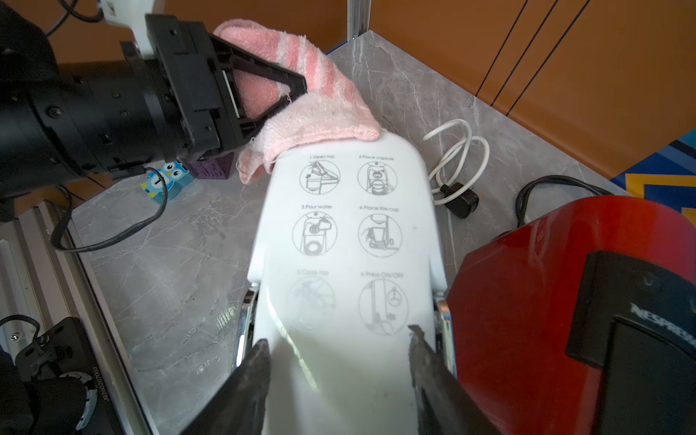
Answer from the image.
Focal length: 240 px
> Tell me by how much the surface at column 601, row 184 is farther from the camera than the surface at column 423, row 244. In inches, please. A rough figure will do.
approximately 12 inches
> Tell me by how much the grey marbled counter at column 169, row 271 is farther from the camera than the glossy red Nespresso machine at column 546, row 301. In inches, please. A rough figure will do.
approximately 7 inches
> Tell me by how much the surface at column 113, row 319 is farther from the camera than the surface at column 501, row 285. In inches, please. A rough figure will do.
approximately 4 inches
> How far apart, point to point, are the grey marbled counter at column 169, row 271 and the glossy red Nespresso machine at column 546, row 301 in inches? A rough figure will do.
approximately 17 inches
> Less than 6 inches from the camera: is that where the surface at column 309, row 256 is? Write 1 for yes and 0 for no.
1
